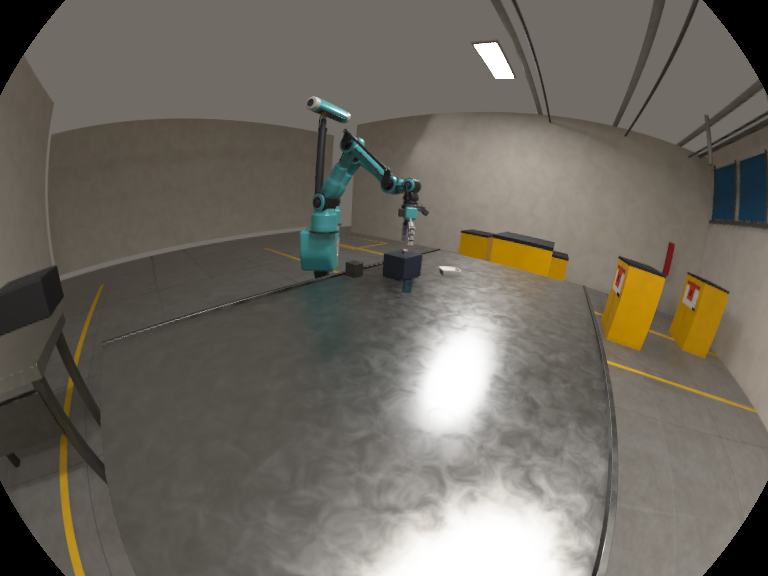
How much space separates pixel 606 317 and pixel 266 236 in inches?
343.73

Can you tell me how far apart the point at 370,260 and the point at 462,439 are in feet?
16.195

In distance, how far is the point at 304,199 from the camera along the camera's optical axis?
31.485ft

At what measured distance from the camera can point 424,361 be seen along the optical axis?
70.7cm

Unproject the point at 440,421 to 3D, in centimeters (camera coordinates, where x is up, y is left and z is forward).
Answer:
(-28.5, -12.1, 49.5)

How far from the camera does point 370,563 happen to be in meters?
0.210

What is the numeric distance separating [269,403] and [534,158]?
21.738ft

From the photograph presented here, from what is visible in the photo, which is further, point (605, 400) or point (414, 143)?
point (414, 143)

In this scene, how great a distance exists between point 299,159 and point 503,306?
9958 mm

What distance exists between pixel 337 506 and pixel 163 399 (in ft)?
1.563

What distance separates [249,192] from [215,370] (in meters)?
8.972

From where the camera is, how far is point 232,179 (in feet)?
23.061

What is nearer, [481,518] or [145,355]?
[481,518]

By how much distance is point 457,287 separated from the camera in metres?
1.341

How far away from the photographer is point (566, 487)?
294 mm

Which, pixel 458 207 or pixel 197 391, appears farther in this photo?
pixel 458 207

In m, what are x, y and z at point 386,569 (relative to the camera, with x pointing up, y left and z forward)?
(-0.383, -0.003, 0.201)

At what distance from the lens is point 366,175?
26.249 ft

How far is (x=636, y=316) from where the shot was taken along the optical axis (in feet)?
7.071

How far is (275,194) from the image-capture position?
27.947ft

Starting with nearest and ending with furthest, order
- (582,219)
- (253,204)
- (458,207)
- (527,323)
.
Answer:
(527,323) < (582,219) < (458,207) < (253,204)

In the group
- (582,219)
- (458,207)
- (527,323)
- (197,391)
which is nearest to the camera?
(197,391)

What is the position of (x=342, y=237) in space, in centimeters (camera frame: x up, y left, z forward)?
(156.2, 128.4, 784.1)
